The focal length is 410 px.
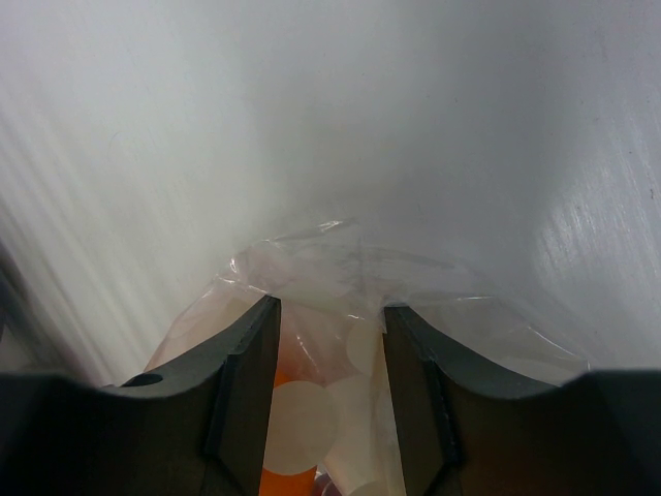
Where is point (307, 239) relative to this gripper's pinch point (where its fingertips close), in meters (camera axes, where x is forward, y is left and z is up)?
(0.014, 0.009, 0.025)

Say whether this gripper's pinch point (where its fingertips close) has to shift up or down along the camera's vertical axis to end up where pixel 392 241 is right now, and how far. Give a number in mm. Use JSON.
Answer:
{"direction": "up", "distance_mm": 24}

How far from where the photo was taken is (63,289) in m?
0.234

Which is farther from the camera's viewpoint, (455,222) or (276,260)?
(276,260)

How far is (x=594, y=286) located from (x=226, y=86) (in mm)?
150

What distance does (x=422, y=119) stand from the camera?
0.442ft

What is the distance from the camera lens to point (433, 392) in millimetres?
77

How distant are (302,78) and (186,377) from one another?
0.371 feet

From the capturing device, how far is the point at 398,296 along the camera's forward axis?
0.511ft

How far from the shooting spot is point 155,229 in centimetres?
19.4

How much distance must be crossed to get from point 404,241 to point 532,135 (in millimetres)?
54

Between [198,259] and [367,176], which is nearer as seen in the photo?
[367,176]

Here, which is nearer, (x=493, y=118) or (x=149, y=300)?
(x=493, y=118)

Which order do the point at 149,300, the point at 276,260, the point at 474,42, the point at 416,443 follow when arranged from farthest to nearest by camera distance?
the point at 149,300, the point at 276,260, the point at 474,42, the point at 416,443

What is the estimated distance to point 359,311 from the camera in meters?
0.159

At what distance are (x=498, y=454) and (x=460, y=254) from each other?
0.314ft

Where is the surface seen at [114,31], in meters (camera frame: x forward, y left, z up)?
(0.170, 0.094, 0.094)

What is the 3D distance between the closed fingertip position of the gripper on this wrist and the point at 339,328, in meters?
0.020

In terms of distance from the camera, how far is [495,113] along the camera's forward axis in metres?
0.126

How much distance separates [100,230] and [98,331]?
0.064 m

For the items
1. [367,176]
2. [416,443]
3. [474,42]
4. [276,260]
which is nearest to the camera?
[416,443]

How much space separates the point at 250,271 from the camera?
179 mm

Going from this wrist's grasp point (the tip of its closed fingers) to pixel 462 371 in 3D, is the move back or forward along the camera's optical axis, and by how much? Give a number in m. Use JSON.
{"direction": "back", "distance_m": 0.070}

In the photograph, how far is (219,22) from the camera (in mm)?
151

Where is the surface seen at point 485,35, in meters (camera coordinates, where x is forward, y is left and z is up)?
(0.121, -0.046, 0.066)

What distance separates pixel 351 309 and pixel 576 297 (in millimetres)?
79

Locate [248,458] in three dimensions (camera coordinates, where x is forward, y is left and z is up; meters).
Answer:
(0.096, 0.021, -0.049)
